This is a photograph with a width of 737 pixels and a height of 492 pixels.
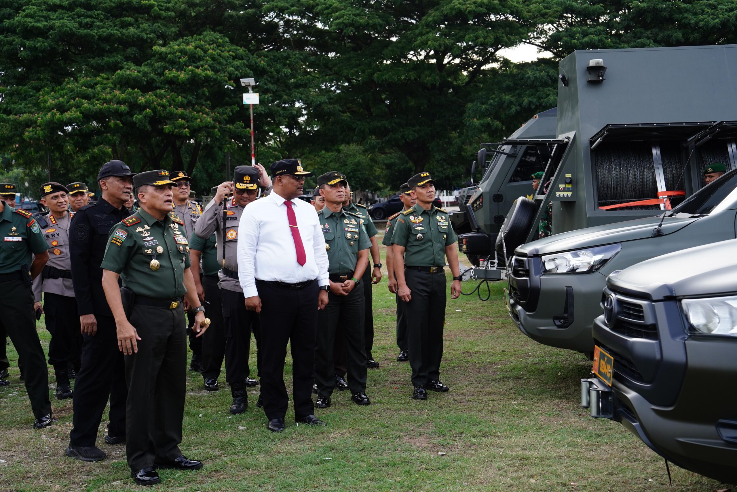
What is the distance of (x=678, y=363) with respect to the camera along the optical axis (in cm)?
306

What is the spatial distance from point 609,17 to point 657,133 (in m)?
22.7

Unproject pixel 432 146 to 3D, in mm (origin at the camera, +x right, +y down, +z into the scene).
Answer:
(2871, -4458, 32000)

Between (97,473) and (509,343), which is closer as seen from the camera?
(97,473)

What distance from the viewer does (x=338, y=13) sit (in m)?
29.5

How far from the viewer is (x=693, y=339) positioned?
120 inches

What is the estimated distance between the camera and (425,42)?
94.2ft

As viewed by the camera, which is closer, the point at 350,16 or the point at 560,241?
the point at 560,241

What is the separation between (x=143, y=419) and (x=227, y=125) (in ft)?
79.2

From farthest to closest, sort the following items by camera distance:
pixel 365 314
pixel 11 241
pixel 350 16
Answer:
pixel 350 16
pixel 365 314
pixel 11 241

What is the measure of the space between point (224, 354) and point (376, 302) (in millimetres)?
6102

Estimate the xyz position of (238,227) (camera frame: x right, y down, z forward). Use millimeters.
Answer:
(-1035, -147, 5672)

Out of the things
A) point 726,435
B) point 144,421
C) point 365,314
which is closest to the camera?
point 726,435

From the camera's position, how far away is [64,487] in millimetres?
4445

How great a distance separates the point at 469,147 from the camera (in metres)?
33.3

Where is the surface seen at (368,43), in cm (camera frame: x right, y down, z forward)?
(2, -910, 3197)

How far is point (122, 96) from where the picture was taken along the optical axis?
24625 millimetres

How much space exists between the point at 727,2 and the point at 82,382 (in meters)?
28.3

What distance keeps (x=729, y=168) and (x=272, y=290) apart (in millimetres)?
4997

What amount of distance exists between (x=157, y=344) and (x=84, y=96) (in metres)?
22.6

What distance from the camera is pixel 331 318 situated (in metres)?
6.38

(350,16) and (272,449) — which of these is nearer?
(272,449)

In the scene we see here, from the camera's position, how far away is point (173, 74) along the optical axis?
2561 cm
